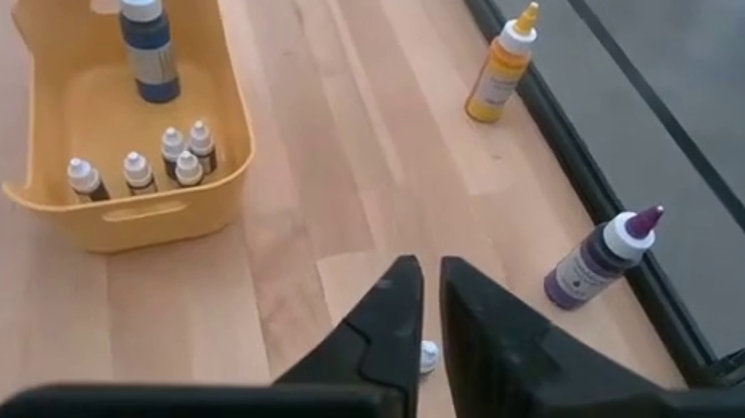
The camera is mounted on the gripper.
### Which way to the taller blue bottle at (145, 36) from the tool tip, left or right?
left

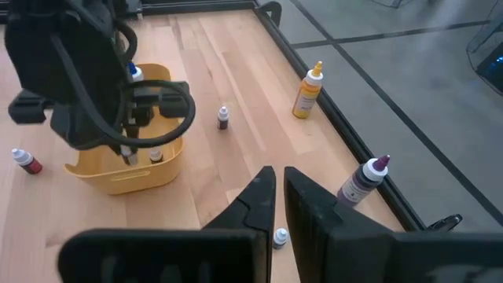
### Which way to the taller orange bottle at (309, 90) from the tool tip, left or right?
right

